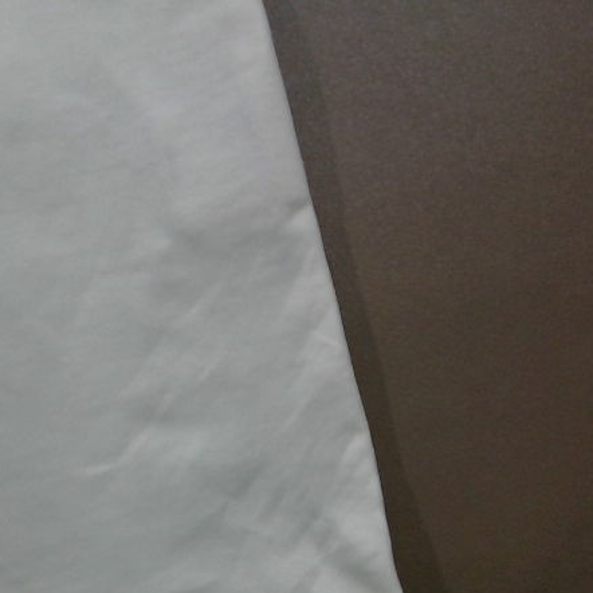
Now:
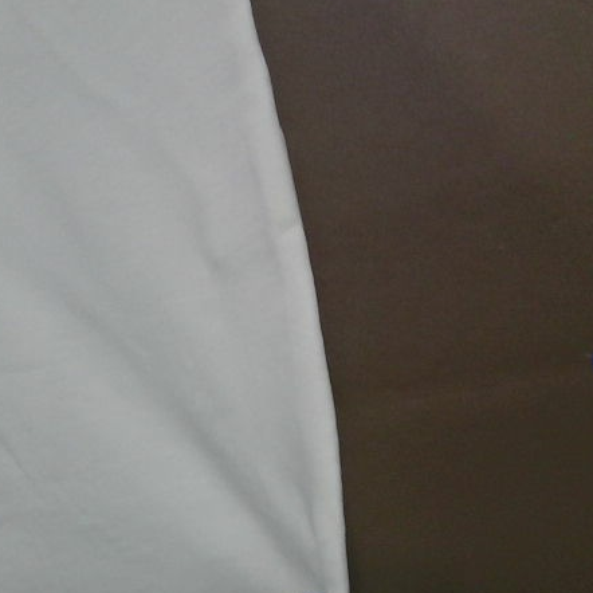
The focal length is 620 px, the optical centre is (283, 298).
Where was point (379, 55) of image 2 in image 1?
[431, 35]
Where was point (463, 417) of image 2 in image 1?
out of view
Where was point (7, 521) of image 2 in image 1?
out of view
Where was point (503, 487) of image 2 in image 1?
out of view
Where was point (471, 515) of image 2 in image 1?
out of view
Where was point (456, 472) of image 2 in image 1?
out of view
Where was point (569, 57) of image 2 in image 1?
out of view
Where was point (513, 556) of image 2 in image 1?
out of view
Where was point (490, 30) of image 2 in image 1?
out of view
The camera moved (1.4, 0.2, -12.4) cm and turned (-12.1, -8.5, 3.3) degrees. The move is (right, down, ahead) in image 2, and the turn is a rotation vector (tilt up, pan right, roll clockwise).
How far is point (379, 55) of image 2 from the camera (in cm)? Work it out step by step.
In image 1: (431, 35)
Lens distortion: small
Without the rotation = (431, 35) rotated by (12.1, 8.5, -3.3) degrees = (537, -170)
Parallax in y = -170 - 55 = -225 px
Pixels from centre = -170 - 298 = -468 px
Depth = (focal length · move down - pixels from centre · move ahead) / parallax = (620 · 0.2 - (-468) · (-12.4)) / (-225) = (124 - 5803.2) / (-225) = -5679.2 / (-225) = 25.2 cm
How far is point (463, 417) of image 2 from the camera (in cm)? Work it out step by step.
In image 1: out of view, so can't triangulate
Depth ≈ 26.9 cm
